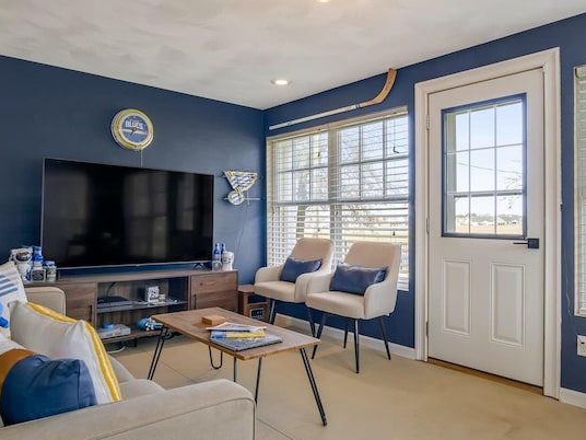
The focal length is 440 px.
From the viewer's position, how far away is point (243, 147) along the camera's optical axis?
4.94 m

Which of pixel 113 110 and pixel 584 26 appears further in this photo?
pixel 113 110

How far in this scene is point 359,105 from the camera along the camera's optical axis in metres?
4.01

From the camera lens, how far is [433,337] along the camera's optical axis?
3.44 metres

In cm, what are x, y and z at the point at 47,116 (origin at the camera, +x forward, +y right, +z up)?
(372, -206, 87)

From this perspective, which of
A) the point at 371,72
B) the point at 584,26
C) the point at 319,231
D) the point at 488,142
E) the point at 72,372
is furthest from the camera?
the point at 319,231

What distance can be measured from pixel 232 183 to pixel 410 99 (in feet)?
6.76

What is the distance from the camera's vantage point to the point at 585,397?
8.61 ft

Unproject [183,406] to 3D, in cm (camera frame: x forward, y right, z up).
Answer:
(113, -28, -48)

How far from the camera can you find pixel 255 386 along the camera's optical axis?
112 inches

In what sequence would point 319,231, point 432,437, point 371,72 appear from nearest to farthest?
point 432,437, point 371,72, point 319,231

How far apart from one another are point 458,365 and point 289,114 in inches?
118

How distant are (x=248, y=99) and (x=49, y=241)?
7.75 ft

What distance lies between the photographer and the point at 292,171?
15.9 feet

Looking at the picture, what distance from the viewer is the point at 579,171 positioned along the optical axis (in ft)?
8.86

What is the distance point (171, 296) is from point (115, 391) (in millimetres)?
3022

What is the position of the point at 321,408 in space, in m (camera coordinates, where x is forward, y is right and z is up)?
(2.35, 0.15, -1.00)

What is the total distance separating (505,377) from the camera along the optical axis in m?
3.02

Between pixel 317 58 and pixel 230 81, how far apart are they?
38.3 inches

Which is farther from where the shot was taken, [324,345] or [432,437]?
[324,345]

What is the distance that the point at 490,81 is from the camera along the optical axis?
10.3 ft

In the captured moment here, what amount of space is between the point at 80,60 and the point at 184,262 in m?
1.93

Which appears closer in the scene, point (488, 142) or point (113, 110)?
point (488, 142)
